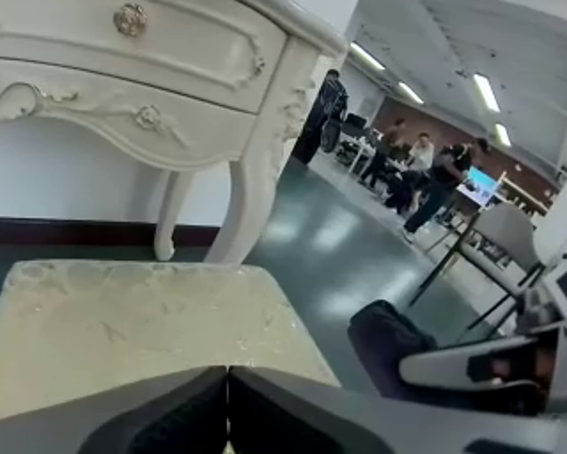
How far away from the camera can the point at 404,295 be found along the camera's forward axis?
68.52 inches

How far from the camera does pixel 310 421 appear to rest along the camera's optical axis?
6.2 centimetres

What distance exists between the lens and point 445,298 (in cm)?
206.6

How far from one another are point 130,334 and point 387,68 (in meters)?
6.340

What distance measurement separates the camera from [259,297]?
330 mm

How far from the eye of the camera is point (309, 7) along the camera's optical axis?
2.359ft

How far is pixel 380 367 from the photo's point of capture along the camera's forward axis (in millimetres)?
226

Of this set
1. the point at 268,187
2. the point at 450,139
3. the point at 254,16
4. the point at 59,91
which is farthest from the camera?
the point at 450,139

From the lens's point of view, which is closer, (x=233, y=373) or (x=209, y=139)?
(x=233, y=373)

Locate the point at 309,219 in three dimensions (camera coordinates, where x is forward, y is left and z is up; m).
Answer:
(2.010, -0.192, 0.059)

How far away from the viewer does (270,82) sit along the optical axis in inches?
14.10

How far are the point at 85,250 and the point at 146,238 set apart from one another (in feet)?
0.715

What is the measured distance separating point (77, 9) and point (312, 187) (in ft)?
8.876

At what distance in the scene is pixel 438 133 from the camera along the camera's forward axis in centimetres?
532.0

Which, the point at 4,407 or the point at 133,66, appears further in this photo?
the point at 133,66

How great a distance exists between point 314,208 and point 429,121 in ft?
15.765

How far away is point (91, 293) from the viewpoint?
21.0 cm

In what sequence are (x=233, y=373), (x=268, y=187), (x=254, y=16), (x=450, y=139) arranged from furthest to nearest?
(x=450, y=139) > (x=268, y=187) > (x=254, y=16) > (x=233, y=373)

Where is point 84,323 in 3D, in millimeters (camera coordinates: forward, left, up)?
(182, 170, -86)

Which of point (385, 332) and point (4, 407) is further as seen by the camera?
point (385, 332)

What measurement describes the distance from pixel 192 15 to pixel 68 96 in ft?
0.527

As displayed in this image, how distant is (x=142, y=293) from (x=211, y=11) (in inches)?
12.33

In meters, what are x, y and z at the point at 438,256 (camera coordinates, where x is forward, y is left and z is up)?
(3.585, -2.154, -0.390)
